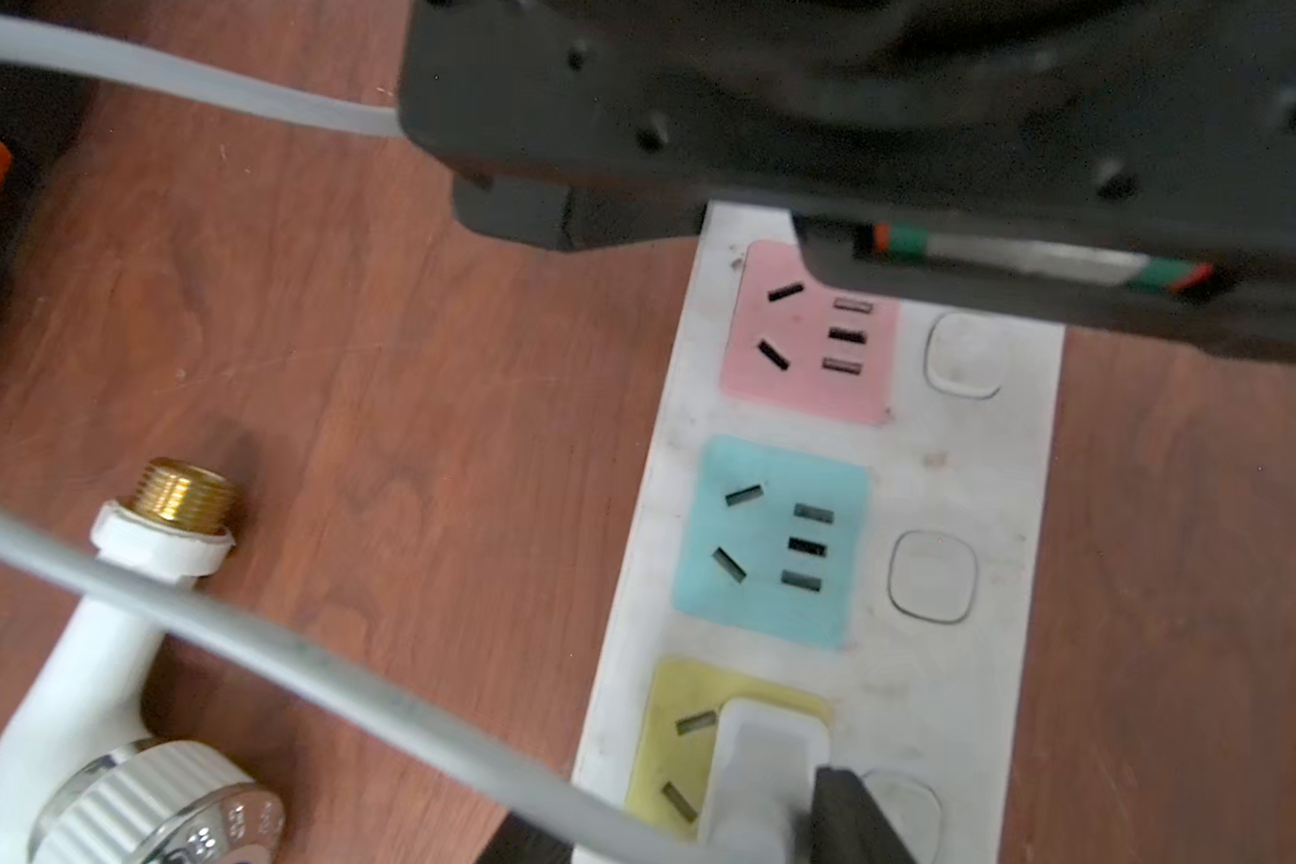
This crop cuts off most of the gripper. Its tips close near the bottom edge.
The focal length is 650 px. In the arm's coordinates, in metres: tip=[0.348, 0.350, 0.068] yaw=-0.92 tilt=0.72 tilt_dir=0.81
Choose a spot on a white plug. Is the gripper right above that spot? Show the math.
White plug: at (770, 760)
Spot straight below the gripper: (719, 803)
Gap right in the picture ≈ 0.008 m
Gap up in the picture ≈ 0.006 m
Picture right, in the arm's axes = (cos(yaw), sin(yaw)) = (cos(-0.92), sin(-0.92)) = (0.606, -0.796)
Picture up, in the arm's axes = (-sin(yaw), cos(yaw)) = (0.796, 0.606)
Move = gap right × picture right + gap up × picture up = 0.008 × (0.606, -0.796) + 0.006 × (0.796, 0.606) = (0.010, -0.003) m
Target = tip + move = (0.348, 0.350) + (0.010, -0.003) = (0.358, 0.347) m
Distance to move = √(0.010² + (-0.003)²) = 0.010 m
Lined up (within 0.02 m)? 0.010 < 0.02, so yes
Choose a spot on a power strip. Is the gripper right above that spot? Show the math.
Power strip: at (954, 481)
Spot straight below the gripper: (719, 803)
Gap right in the picture ≈ 0.044 m
Gap up in the picture ≈ 0.052 m
Picture right, in the arm's axes = (cos(yaw), sin(yaw)) = (cos(-0.92), sin(-0.92)) = (0.606, -0.796)
Picture up, in the arm's axes = (-sin(yaw), cos(yaw)) = (0.796, 0.606)
Move = gap right × picture right + gap up × picture up = 0.044 × (0.606, -0.796) + 0.052 × (0.796, 0.606) = (0.068, -0.004) m
Target = tip + move = (0.348, 0.350) + (0.068, -0.004) = (0.416, 0.346) m
Distance to move = √(0.068² + (-0.004)²) = 0.068 m
Lined up (within 0.02 m)? 0.068 ≥ 0.02, so no
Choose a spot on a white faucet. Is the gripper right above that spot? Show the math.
White faucet: at (96, 729)
Spot straight below the gripper: (719, 803)
Gap right in the picture ≈ -0.145 m
Gap up in the picture ≈ 0.002 m
Picture right, in the arm's axes = (cos(yaw), sin(yaw)) = (cos(-0.92), sin(-0.92)) = (0.606, -0.796)
Picture up, in the arm's axes = (-sin(yaw), cos(yaw)) = (0.796, 0.606)
Move = gap right × picture right + gap up × picture up = -0.145 × (0.606, -0.796) + 0.002 × (0.796, 0.606) = (-0.086, 0.117) m
Target = tip + move = (0.348, 0.350) + (-0.086, 0.117) = (0.262, 0.467) m
Distance to move = √((-0.086)² + 0.117²) = 0.145 m
Lined up (within 0.02 m)? 0.145 ≥ 0.02, so no
